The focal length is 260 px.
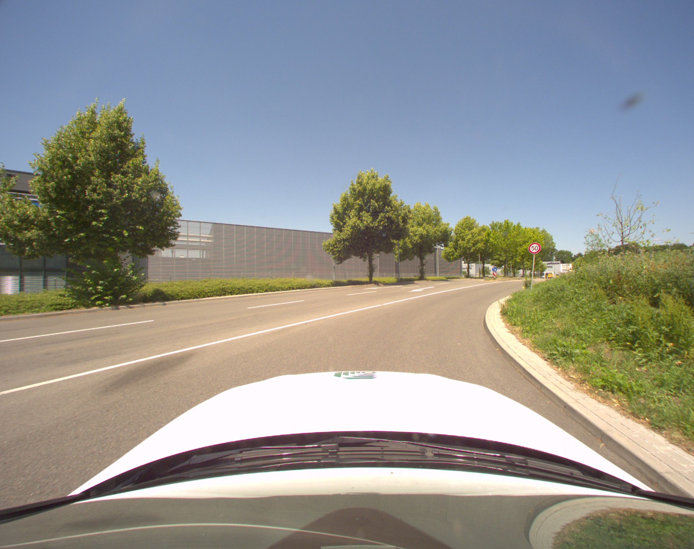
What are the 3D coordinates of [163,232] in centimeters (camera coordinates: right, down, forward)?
(-882, -185, 1217)

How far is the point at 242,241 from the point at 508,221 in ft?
117

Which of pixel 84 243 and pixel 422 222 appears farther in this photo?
pixel 422 222

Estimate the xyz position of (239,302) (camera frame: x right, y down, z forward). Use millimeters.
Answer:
(-5167, 1354, 11959)

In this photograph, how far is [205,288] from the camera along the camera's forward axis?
1722cm

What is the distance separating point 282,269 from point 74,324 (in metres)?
28.1

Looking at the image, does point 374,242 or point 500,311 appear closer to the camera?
point 500,311

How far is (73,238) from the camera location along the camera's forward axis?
30.8ft

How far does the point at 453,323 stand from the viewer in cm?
754

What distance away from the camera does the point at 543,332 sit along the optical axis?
5.53 m

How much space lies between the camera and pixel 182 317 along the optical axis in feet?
28.0

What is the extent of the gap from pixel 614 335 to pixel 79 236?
606 inches

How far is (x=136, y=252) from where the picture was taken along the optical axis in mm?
12482

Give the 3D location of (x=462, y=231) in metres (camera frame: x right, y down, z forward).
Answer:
(18.16, -6.71, 42.57)

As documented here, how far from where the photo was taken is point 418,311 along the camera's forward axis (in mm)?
9488

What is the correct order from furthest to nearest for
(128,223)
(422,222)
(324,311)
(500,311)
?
1. (422,222)
2. (128,223)
3. (324,311)
4. (500,311)

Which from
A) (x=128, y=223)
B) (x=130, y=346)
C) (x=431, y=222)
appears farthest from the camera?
(x=431, y=222)

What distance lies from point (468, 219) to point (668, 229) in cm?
3529

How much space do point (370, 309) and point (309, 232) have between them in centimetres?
2965

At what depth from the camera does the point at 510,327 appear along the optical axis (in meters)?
6.41

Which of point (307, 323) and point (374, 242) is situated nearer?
point (307, 323)

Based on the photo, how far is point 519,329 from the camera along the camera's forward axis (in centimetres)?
604

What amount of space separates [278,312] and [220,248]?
26290 mm
